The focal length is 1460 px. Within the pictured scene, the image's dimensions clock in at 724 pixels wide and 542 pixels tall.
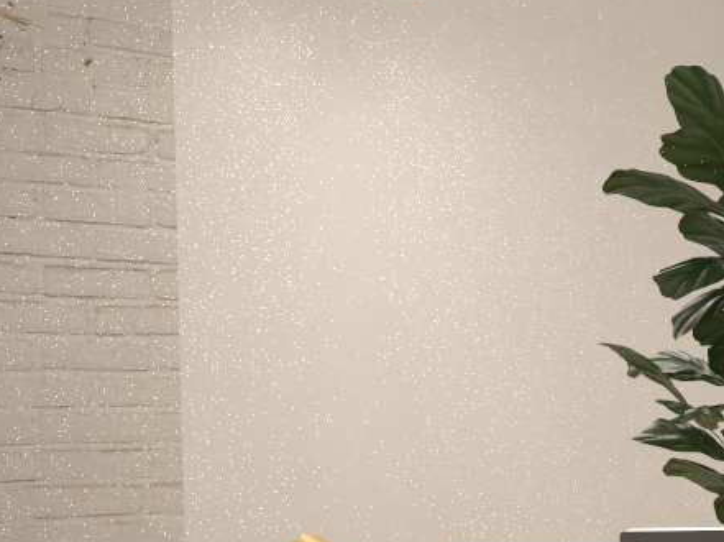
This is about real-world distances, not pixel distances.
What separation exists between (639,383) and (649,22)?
3.24 feet

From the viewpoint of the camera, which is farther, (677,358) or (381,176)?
(381,176)

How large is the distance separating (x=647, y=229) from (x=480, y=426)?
753 mm

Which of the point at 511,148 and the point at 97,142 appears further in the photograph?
the point at 511,148

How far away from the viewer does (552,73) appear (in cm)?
376

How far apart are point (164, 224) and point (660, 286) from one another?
87.4 inches

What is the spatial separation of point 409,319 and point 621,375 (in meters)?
0.63

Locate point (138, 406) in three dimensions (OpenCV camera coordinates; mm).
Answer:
(-465, 287, 3131)

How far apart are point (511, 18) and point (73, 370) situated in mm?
1439

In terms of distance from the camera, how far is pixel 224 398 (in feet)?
10.6

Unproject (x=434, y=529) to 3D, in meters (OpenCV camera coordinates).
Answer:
(0.17, 0.61, 3.40)

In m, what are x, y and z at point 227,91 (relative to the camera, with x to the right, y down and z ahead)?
(-0.29, -0.40, 3.34)

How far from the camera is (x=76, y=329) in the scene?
310cm

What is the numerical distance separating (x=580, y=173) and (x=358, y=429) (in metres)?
0.93

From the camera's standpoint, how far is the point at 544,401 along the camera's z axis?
11.8 ft

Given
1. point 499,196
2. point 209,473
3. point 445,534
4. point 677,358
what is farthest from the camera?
point 499,196

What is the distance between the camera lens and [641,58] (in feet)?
12.8

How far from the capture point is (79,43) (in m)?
3.20

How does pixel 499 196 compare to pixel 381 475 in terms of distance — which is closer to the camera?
pixel 381 475

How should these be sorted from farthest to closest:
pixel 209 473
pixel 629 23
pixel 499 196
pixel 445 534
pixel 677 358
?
pixel 629 23
pixel 499 196
pixel 445 534
pixel 209 473
pixel 677 358

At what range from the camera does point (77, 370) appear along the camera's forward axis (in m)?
3.09

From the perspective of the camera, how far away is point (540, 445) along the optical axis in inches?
140

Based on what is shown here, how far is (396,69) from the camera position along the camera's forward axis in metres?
3.55
